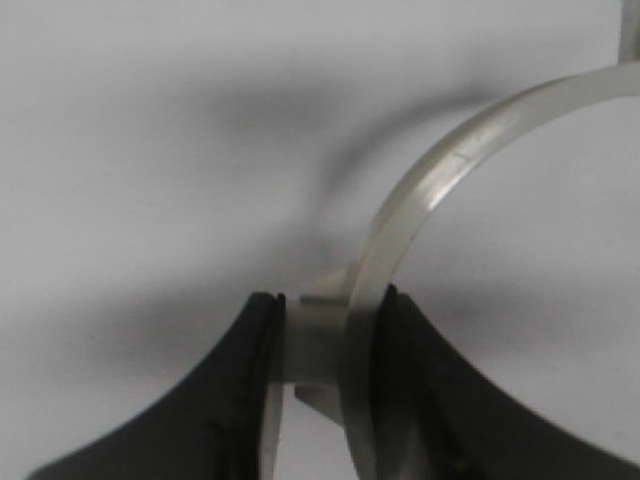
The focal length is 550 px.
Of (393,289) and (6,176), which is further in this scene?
(6,176)

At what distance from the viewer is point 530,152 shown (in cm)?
19.0

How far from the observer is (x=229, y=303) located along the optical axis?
7.26 inches

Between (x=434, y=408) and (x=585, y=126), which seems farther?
(x=585, y=126)

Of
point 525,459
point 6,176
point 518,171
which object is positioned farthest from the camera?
point 518,171

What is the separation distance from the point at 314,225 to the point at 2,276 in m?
0.097

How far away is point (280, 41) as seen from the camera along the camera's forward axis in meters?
0.174

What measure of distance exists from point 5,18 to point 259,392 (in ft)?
0.466

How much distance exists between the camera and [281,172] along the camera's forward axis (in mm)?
180

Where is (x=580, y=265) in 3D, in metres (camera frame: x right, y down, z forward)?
(0.093, 0.009, 0.199)

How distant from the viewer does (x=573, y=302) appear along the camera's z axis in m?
0.200

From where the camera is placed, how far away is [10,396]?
17.9 centimetres

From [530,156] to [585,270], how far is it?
0.150ft

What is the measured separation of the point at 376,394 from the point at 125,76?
0.121 metres

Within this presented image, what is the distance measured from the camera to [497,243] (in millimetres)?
193

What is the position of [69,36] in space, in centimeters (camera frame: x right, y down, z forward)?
(-7.5, -6.1, 16.5)

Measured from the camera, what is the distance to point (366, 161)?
0.602ft

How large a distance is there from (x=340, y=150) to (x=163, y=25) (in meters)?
0.067

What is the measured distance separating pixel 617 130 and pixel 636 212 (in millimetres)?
30

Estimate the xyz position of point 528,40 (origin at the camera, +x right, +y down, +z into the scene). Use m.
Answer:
(0.071, -0.068, 0.185)

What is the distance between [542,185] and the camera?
7.58 inches

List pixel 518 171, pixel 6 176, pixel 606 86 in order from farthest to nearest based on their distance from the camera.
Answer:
1. pixel 518 171
2. pixel 6 176
3. pixel 606 86
